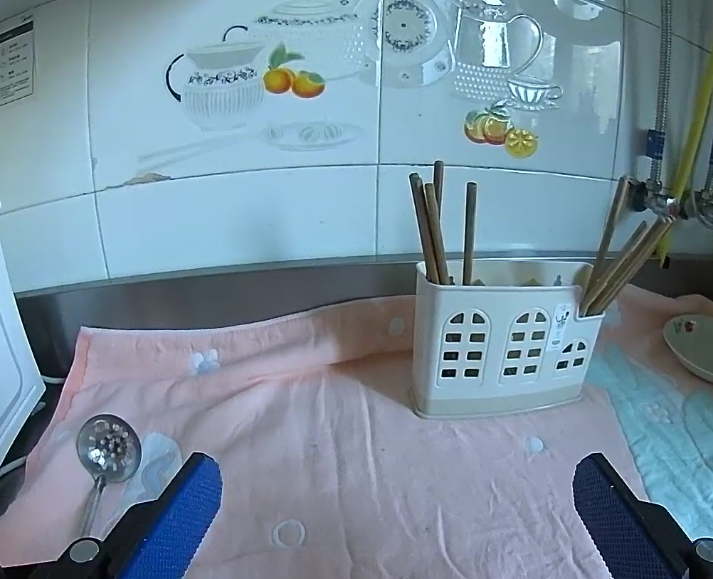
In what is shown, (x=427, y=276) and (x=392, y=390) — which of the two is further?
(x=392, y=390)

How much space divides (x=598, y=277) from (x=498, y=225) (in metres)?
0.18

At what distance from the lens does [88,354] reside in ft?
1.48

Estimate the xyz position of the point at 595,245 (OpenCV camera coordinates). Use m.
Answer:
(0.338, -0.071, 0.560)

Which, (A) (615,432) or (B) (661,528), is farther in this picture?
(A) (615,432)

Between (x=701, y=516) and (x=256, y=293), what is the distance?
0.51m

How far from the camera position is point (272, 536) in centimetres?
28.5

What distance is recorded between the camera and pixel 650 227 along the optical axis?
12.39 inches

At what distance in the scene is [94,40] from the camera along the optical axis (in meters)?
0.36

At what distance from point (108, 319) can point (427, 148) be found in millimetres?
425

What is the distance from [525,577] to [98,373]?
0.49 meters

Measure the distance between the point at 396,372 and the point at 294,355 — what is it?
11.7cm

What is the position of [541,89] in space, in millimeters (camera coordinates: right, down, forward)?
(219, -252, 465)

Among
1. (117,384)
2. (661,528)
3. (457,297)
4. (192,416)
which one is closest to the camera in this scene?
(661,528)

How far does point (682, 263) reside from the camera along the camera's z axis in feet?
1.86

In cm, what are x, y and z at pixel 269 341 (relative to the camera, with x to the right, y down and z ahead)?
(-9.9, 5.7, 49.0)

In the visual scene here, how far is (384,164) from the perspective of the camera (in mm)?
482

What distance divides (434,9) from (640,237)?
1.073 ft

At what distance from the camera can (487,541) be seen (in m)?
0.28

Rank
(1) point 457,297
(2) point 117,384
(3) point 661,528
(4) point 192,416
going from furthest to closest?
1. (2) point 117,384
2. (4) point 192,416
3. (1) point 457,297
4. (3) point 661,528

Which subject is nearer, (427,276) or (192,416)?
(427,276)

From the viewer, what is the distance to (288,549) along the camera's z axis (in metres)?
0.28

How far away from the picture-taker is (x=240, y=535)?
11.17 inches
